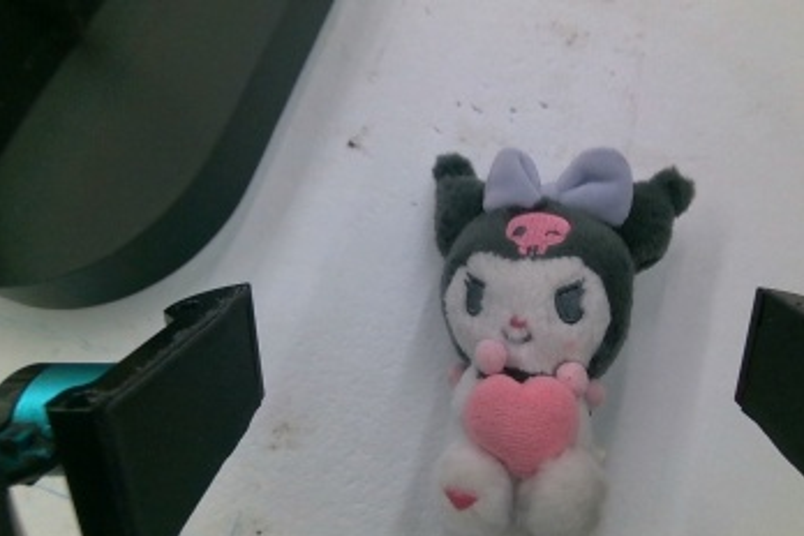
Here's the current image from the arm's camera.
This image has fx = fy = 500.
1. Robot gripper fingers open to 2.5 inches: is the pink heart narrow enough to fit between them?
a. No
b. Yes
b. Yes
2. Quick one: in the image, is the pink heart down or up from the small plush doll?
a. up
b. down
b. down
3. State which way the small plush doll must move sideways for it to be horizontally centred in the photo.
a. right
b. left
b. left
